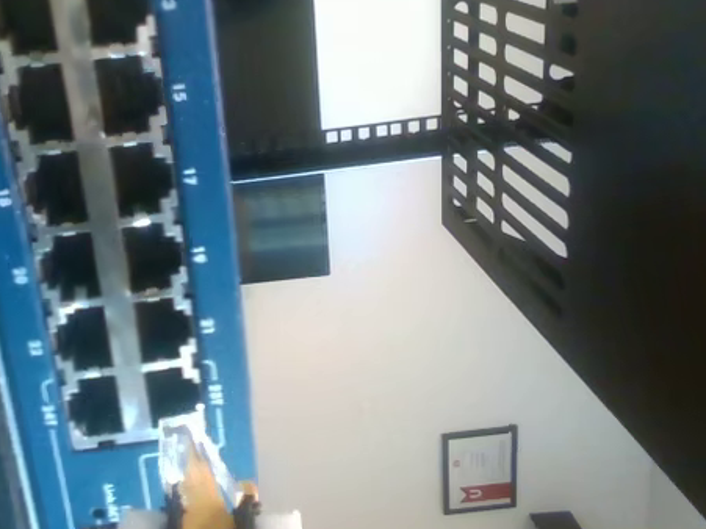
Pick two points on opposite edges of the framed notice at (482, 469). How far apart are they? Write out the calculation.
True size ~ 31.0 cm
Endpoints: (444, 471), (516, 469)
Apparent size = sqrt((516 - 444)**2 + (471 - 469)**2) = 72 px
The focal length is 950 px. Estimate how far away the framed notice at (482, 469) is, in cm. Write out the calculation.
Distance = focal length * true size / apparent size = 950 * 31.0 / 72 = 409.0 cm
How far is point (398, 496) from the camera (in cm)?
387.2
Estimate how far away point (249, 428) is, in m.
0.183
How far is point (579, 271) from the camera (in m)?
0.403
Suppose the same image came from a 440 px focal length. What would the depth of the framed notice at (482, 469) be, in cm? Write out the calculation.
Distance = focal length * true size / apparent size = 440 * 31.0 / 72 = 189.4 cm
